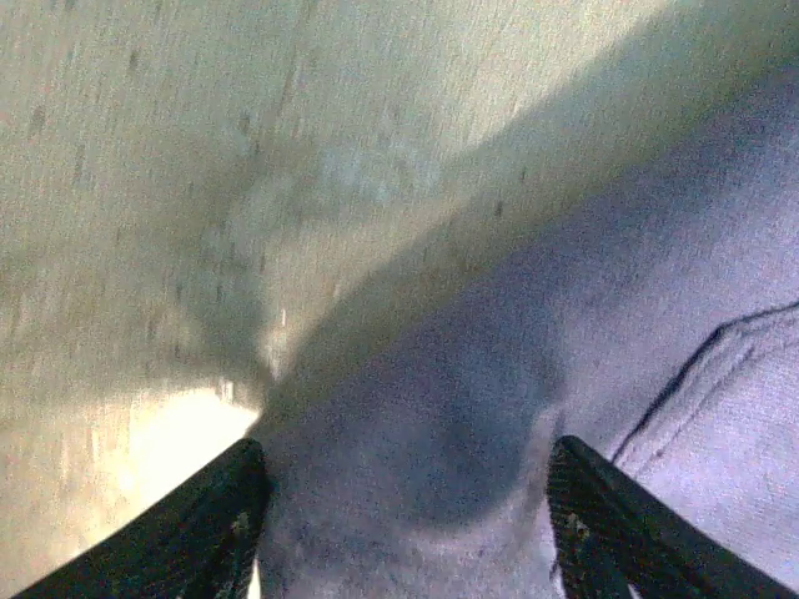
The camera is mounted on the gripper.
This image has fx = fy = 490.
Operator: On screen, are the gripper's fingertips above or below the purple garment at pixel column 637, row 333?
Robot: Below.
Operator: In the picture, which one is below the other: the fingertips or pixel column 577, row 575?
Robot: Pixel column 577, row 575.
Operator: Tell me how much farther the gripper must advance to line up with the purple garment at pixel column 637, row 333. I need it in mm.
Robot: 19 millimetres.
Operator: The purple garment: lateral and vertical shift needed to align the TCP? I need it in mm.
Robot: Right: 49 millimetres, then up: 18 millimetres.
